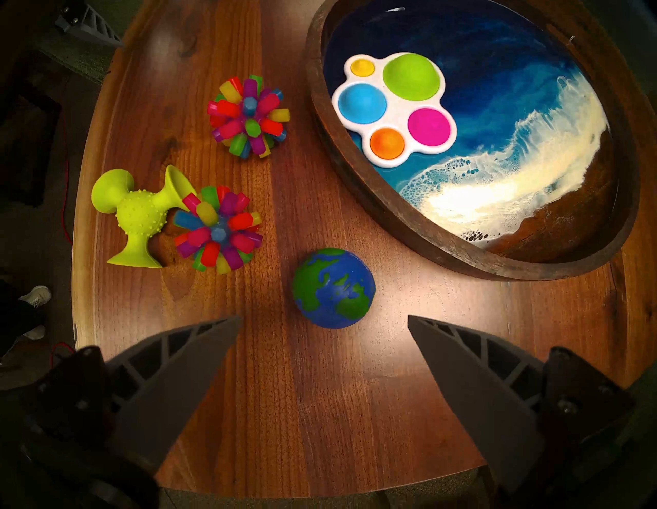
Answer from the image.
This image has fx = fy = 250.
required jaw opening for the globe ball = 6.2 centimetres.
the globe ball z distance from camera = 17.2 centimetres.
